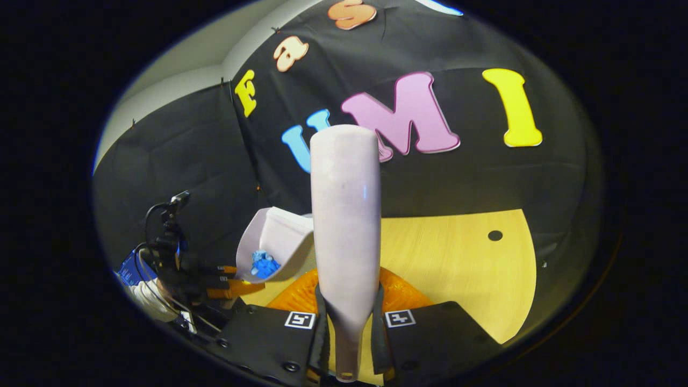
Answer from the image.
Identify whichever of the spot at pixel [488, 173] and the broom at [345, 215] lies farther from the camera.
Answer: As for the spot at pixel [488, 173] and the broom at [345, 215], the farther away is the spot at pixel [488, 173].
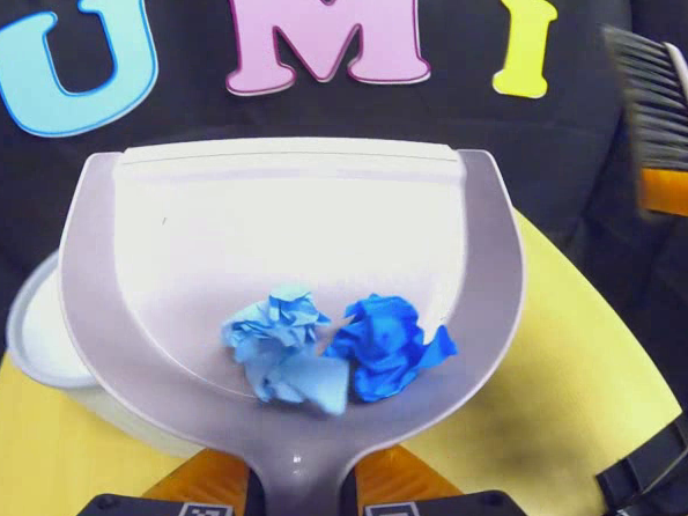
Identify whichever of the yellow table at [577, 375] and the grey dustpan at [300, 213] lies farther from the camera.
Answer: As for the yellow table at [577, 375] and the grey dustpan at [300, 213], the farther away is the yellow table.
